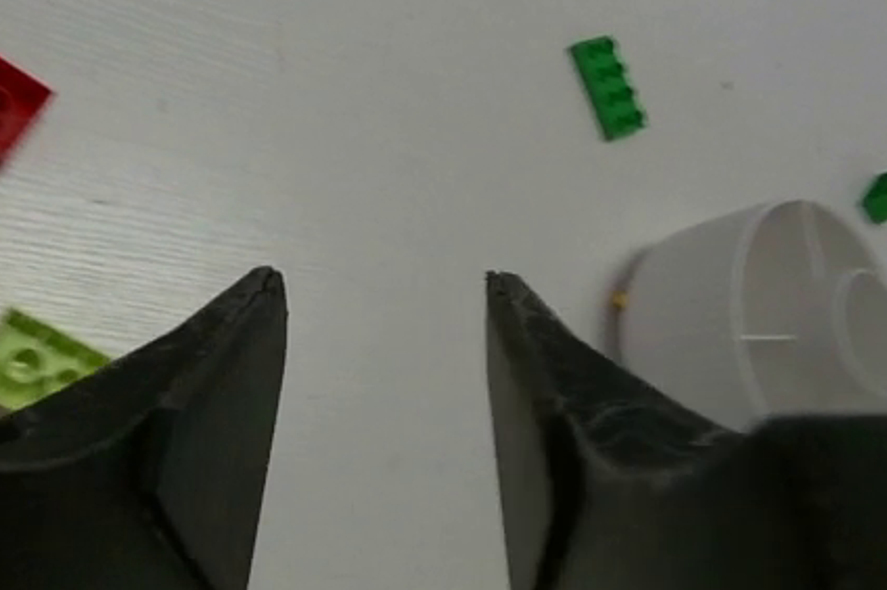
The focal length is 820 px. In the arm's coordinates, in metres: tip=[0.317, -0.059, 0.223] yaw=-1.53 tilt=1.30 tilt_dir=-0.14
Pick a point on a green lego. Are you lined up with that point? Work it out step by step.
Green lego: at (599, 63)
Spot straight below the gripper: (105, 402)
Error right in the image: about 0.261 m
Error up in the image: about 0.220 m
Image right, in the arm's axes = (cos(yaw), sin(yaw)) = (cos(-1.53), sin(-1.53)) = (0.041, -0.999)
Image up, in the arm's axes = (-sin(yaw), cos(yaw)) = (0.999, 0.041)
Move = error right * image right + error up * image up = 0.261 * (0.041, -0.999) + 0.220 * (0.999, 0.041) = (0.230, -0.252) m
New position = tip + move = (0.317, -0.059) + (0.230, -0.252) = (0.547, -0.311) m
Distance to move = sqrt(0.230^2 + (-0.252)^2) = 0.341 m
Lined up (within 0.02 m)? 0.341 >= 0.02, so no
